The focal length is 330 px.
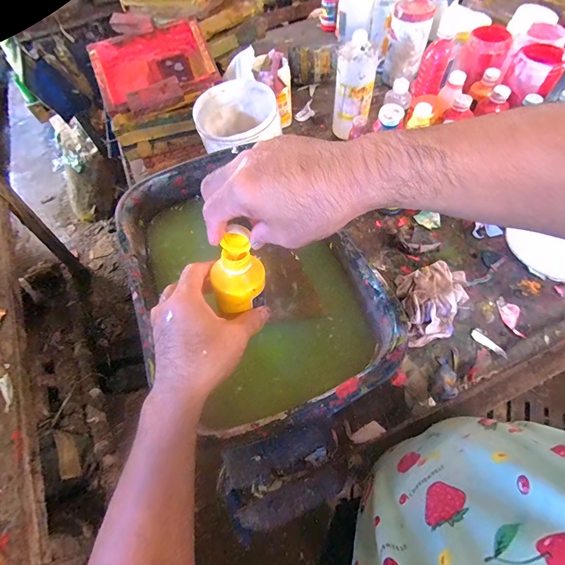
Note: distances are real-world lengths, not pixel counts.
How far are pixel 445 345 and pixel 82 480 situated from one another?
138.2cm

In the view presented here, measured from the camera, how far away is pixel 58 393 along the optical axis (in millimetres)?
1472

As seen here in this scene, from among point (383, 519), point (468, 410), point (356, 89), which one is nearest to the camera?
point (383, 519)

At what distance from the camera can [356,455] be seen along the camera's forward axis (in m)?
0.48

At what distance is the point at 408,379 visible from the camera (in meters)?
0.53

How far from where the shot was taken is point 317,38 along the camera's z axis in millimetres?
1200

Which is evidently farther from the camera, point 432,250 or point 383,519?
point 432,250

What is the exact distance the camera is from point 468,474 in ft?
1.01

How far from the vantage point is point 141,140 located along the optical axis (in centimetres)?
74.1

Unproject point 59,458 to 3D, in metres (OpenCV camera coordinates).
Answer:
(-0.861, 0.679, 1.262)

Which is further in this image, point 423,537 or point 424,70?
point 424,70

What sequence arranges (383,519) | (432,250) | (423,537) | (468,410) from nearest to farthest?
(423,537)
(383,519)
(468,410)
(432,250)

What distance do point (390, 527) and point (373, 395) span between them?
21.2 centimetres

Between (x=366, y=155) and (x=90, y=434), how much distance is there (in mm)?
1553

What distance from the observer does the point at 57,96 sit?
154.4cm

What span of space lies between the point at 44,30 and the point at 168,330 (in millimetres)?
1716

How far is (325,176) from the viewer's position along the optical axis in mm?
234

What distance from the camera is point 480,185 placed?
0.22 m

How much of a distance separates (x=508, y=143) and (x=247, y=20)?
100.1 cm

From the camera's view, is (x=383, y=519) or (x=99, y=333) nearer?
(x=383, y=519)

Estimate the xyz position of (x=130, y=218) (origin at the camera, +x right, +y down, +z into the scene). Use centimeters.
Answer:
(-25.6, -10.7, 55.2)

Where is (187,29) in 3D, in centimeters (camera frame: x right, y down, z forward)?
(-22.5, -59.6, 77.1)

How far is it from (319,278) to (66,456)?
4.442 ft
